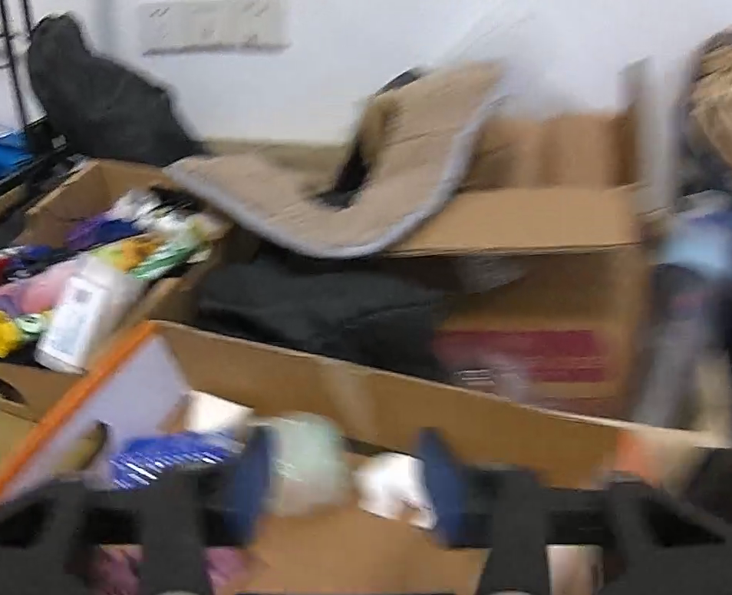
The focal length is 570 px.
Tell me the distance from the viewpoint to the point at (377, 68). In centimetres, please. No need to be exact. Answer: Estimated at 77cm.
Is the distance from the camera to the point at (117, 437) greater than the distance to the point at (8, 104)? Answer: no
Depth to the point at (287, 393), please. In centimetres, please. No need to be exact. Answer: 37cm or so.
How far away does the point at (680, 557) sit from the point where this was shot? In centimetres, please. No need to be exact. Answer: Roughly 6cm.
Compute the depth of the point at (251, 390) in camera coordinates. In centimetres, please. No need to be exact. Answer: I'd say 38cm.
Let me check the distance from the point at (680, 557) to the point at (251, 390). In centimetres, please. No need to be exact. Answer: 34cm or so.
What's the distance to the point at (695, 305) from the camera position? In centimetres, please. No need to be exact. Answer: Around 41cm.
